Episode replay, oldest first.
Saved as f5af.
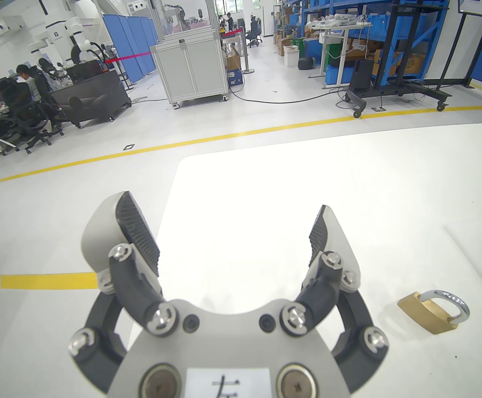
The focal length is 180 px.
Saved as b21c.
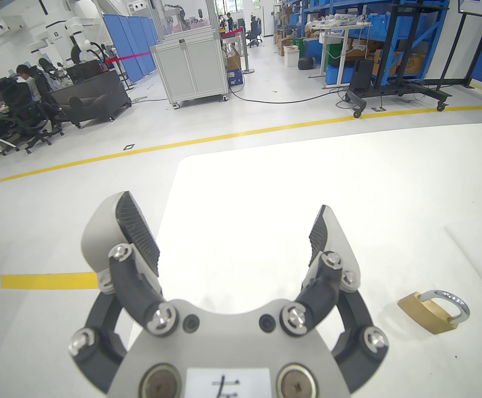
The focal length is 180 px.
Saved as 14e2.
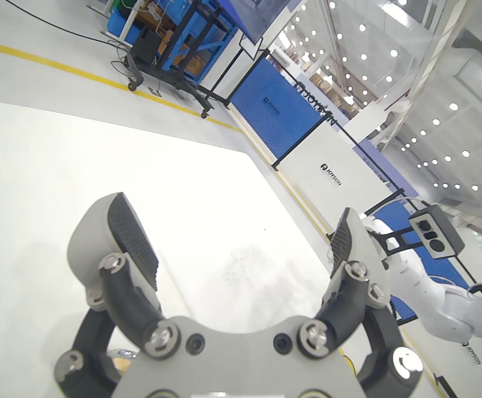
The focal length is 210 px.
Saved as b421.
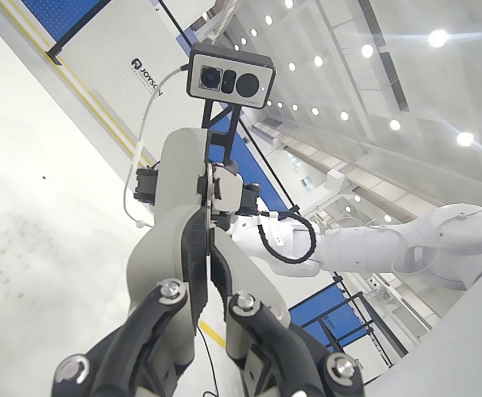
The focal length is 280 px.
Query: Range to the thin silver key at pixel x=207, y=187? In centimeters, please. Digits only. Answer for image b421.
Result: 13.9
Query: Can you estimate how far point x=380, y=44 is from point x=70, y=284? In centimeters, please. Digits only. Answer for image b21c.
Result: 381.2
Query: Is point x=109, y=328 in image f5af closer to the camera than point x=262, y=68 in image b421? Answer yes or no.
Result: yes
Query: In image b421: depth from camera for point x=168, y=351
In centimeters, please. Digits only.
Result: 8.2
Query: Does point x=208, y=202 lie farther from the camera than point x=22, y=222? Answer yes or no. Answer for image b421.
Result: no
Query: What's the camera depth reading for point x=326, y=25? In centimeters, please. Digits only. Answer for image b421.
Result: 577.2
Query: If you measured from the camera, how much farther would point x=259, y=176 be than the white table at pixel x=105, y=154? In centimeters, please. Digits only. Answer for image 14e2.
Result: 43.9
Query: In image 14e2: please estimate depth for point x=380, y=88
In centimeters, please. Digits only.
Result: 573.6
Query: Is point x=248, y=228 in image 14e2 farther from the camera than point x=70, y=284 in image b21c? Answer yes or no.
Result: no
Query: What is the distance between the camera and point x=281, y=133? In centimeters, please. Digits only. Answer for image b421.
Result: 773.6
